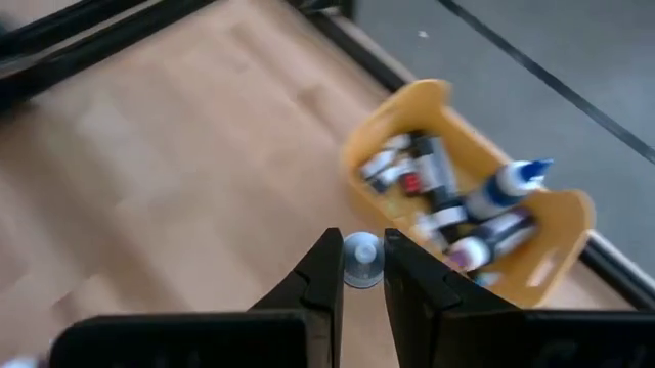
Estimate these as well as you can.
range the white cap at (469, 255) to the bin at (533, 267) ... 5.6cm
object width the white cap at (469, 255) ... 2.9cm
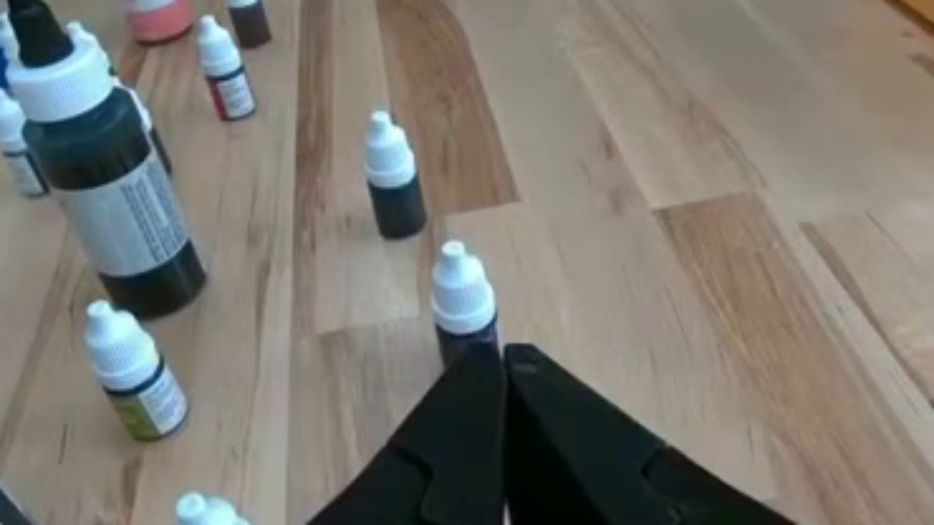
object width the tiny white-capped bottle at (127, 362) ... 1.7cm
